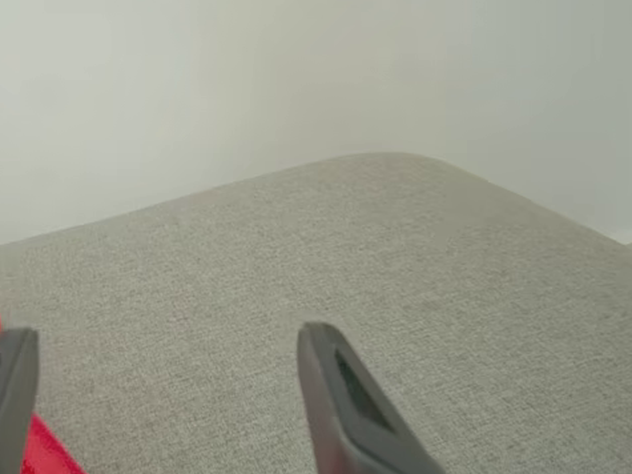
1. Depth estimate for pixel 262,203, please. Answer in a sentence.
The camera is 455 millimetres from pixel 262,203.
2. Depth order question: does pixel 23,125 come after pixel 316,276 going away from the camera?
Yes.
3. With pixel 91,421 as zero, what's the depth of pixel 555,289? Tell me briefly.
Roughly 84 millimetres farther from the camera.
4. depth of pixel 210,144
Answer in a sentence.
That's 638 millimetres.
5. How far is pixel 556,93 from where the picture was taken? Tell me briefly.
Roughly 767 millimetres.
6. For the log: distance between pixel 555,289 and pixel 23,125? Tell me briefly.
Just about 453 millimetres.
